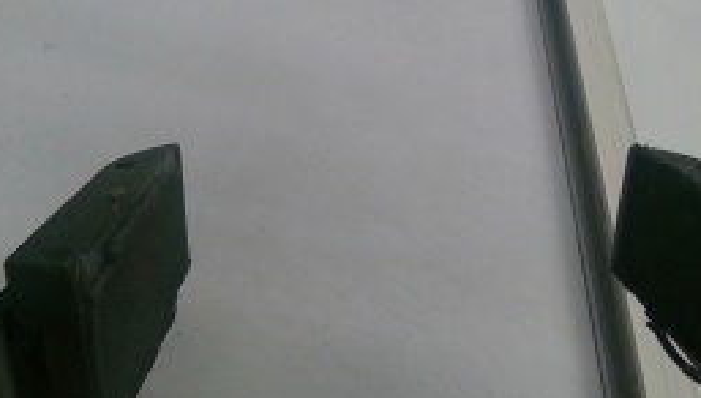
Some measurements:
Point <497, 66> is how far from the camera? Tell me briefly.
Point <497, 66> sits 195 millimetres from the camera.
How far does point <244, 320> sit from point <396, 126>? Tell me briefly.
A string stretched from point <396, 126> to point <244, 320> would measure 71 millimetres.
Point <195, 241> is how far from the camera? Tell me briefly.
In camera coordinates, point <195, 241> has a depth of 134 millimetres.
